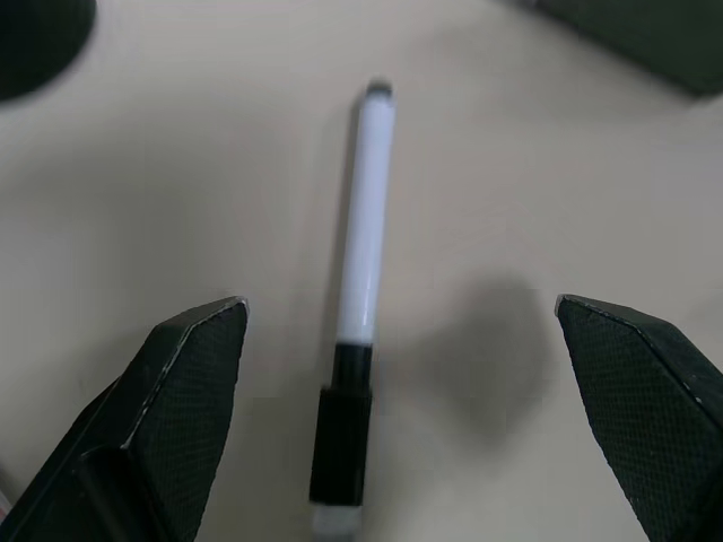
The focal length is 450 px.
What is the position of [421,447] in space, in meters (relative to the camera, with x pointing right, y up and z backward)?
(0.014, -0.040, -0.103)

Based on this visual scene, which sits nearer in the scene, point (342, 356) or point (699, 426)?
point (699, 426)

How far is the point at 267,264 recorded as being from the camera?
0.381 ft

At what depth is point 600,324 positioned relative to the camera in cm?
8.4

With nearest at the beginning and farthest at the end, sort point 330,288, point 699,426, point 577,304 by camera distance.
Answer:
point 699,426
point 577,304
point 330,288

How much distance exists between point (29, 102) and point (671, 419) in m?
0.179

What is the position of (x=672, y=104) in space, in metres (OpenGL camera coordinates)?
(0.089, 0.049, -0.126)

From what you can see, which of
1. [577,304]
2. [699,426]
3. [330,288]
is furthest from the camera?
[330,288]

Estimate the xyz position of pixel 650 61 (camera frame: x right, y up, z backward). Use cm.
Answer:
(8.2, 6.1, -12.4)

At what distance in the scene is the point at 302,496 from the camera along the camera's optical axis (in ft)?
0.328

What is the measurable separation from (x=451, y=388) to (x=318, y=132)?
78 millimetres

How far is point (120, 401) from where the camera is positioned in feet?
0.200

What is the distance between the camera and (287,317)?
11.2cm

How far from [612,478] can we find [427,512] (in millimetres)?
41

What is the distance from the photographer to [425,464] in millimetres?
102

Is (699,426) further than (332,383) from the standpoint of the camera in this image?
No

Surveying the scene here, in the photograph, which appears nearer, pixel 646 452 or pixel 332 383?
pixel 646 452

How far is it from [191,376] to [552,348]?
8.2cm

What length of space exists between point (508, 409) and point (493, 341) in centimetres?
1.6

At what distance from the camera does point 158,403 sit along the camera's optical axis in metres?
0.062

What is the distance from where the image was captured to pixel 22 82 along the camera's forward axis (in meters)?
0.132

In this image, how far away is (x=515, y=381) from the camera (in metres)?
0.106
